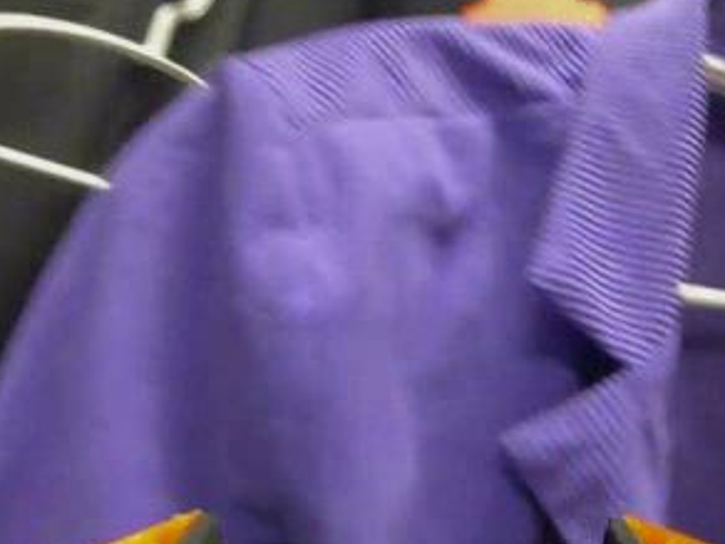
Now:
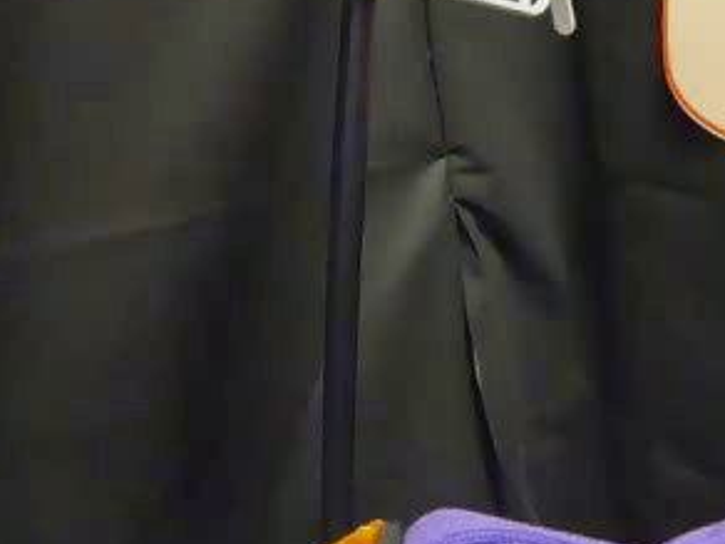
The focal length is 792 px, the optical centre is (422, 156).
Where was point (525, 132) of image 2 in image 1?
hidden
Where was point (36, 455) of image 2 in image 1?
out of view
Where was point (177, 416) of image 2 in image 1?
out of view
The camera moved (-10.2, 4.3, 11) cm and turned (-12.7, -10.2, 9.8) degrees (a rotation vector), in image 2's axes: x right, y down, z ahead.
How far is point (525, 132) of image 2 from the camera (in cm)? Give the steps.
Match in image 1: hidden, so can't triangulate
Depth by eye ≈ 94.7 cm
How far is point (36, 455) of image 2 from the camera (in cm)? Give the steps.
Match in image 1: out of view, so can't triangulate
Depth by eye ≈ 49.5 cm
